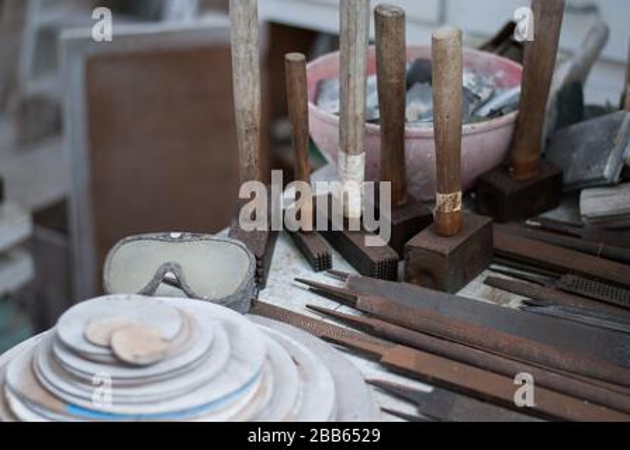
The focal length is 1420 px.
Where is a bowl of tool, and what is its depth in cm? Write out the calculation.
Pixel: (477, 114)
Edges: (311, 114), (516, 114)
Span in the image = 516 - 311 = 205 px
True span ≈ 24.2 cm
Depth = focal length × true span / span in the image = 1420 × 24.2 / 205 = 167.6 cm
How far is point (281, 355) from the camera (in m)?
1.33
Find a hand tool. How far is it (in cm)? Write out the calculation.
Pixel: (450, 225)
Edges: (447, 28), (447, 290)
Span in the image = 290 - 28 = 262 px
True span ≈ 27.6 cm
Depth = focal length × true span / span in the image = 1420 × 27.6 / 262 = 149.6 cm
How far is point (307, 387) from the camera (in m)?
1.31
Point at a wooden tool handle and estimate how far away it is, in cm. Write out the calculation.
Pixel: (447, 128)
Edges: (447, 27), (449, 235)
Span in the image = √((449 - 447)² + (235 - 27)²) = 208 px
True span ≈ 21.6 cm
Depth = focal length × true span / span in the image = 1420 × 21.6 / 208 = 147.5 cm
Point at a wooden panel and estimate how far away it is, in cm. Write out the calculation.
Pixel: (159, 144)
Edges: (151, 231), (170, 51)
Span in the image = √((170 - 151)² + (231 - 51)²) = 181 px
True span ≈ 34.0 cm
Depth = focal length × true span / span in the image = 1420 × 34.0 / 181 = 266.7 cm
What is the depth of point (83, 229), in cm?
263.4
